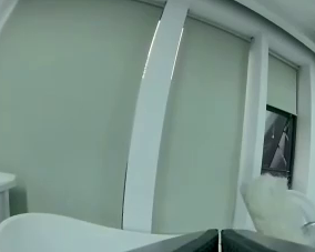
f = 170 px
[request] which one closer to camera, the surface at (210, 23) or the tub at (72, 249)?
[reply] tub at (72, 249)
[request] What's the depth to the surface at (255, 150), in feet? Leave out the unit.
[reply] 4.1
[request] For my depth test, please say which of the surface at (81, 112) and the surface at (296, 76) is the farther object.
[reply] surface at (296, 76)
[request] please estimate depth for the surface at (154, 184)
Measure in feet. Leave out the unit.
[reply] 4.3
